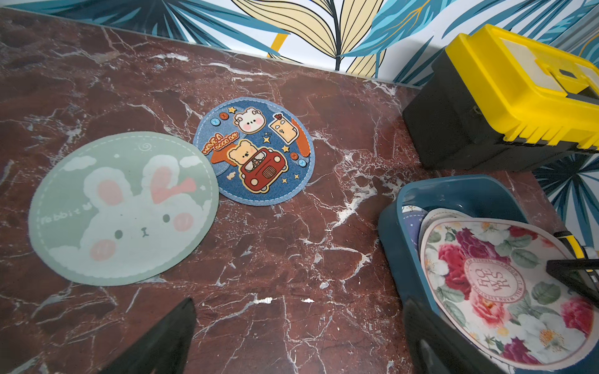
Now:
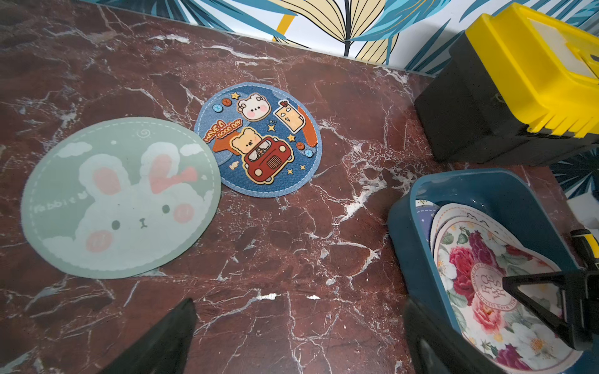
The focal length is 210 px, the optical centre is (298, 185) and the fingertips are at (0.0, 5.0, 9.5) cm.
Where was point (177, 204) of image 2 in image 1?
[177, 213]
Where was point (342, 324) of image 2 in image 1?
[336, 326]
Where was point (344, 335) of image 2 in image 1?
[337, 337]
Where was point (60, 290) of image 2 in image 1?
[66, 297]
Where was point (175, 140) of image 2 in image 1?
[175, 153]
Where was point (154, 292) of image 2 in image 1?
[155, 298]
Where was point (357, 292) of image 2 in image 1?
[349, 295]
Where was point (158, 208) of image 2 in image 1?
[159, 217]
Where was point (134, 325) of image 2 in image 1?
[136, 330]
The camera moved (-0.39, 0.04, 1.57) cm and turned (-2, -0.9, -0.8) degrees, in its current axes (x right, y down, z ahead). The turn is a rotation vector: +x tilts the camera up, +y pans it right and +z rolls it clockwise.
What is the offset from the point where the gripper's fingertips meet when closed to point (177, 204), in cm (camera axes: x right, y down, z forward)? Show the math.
Match in image 1: (177, 213)
Lens distortion: small
With the camera's turn undone = (177, 213) rotated by (2, 0.9, 0.8) degrees = (181, 204)
Disparity in x = 181 - 177 = 4 px, too small to triangulate
Depth ≈ 23.9 cm
Right of the camera ≈ -13.8 cm
Down from the camera ≈ 2.0 cm
Offset = (right, down, depth) - fingertips = (-13.8, 2.0, 23.9) - (0.0, 5.0, 9.5) = (-13.8, -3.0, 14.4) cm
Between the fingers? no
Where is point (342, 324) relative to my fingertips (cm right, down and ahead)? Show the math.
Match in image 1: (336, 326)
Lens distortion: small
With the camera's turn undone = (336, 326) rotated by (2, 0.9, 0.8) degrees = (337, 317)
Disparity in y = 317 - 324 = -7 px, too small to triangulate
Depth ≈ 24.3 cm
Right of the camera ≈ 5.1 cm
Down from the camera ≈ 15.1 cm
Offset = (right, down, depth) - fingertips = (5.1, 15.1, 24.3) - (0.0, 5.0, 9.5) = (5.1, 10.1, 14.8) cm
Between the fingers? no
